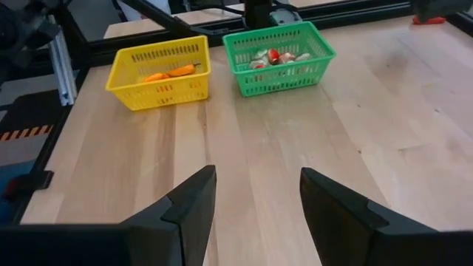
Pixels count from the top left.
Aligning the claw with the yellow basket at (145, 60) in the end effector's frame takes 0.17 meters left and 0.03 meters up.
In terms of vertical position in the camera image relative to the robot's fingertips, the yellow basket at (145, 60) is further up.
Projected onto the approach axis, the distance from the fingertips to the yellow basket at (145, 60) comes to 0.34 meters.
